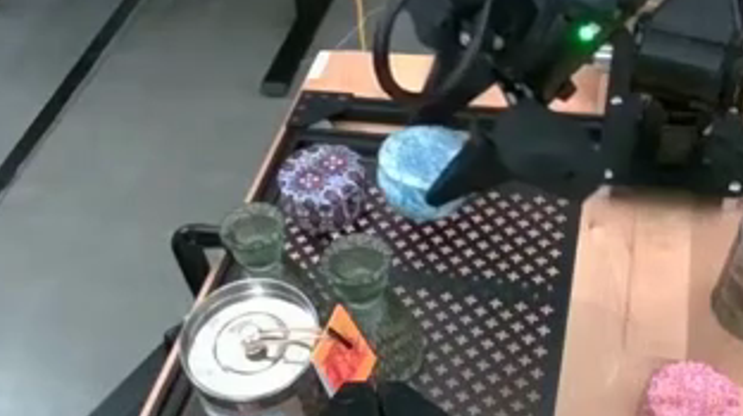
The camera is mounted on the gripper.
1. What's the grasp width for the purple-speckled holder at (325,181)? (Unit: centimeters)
6.2
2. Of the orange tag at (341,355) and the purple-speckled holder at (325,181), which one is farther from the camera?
purple-speckled holder
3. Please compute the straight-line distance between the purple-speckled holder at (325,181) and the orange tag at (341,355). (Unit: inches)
6.8
